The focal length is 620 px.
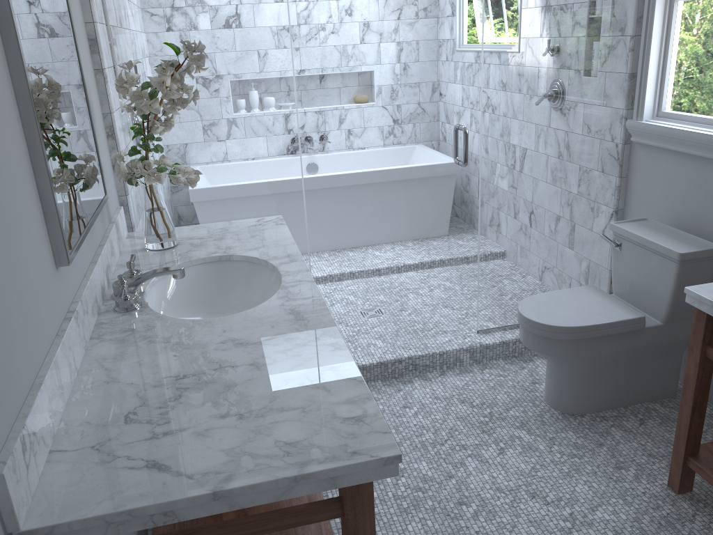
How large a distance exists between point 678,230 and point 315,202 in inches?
140

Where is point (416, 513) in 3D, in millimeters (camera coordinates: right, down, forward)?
(209, 855, 2144)

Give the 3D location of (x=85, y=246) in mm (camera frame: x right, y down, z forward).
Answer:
(-774, -61, 1763)

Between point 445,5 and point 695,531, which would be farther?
point 445,5

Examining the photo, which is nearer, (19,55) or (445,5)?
(19,55)

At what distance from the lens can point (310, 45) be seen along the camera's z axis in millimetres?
6524

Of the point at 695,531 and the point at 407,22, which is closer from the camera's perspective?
the point at 695,531

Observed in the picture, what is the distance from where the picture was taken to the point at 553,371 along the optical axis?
2.64m

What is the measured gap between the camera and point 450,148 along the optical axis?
654 centimetres

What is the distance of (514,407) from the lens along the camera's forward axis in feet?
8.89

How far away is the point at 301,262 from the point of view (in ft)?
6.66

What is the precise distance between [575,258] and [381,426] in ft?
15.7

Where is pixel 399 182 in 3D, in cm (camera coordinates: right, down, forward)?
(40, -80, 581)

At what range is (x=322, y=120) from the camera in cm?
644

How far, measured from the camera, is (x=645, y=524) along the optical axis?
2.04 m

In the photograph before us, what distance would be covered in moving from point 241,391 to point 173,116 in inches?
47.9

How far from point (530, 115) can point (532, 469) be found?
4.13 meters

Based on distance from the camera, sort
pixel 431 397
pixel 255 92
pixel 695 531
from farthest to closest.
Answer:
1. pixel 255 92
2. pixel 431 397
3. pixel 695 531

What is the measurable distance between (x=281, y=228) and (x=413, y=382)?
1051 mm

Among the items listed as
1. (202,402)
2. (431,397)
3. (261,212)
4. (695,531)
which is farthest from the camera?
(261,212)

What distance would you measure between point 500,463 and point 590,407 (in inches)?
21.2

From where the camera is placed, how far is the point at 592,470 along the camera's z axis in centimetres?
230

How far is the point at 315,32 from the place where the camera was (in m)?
6.55
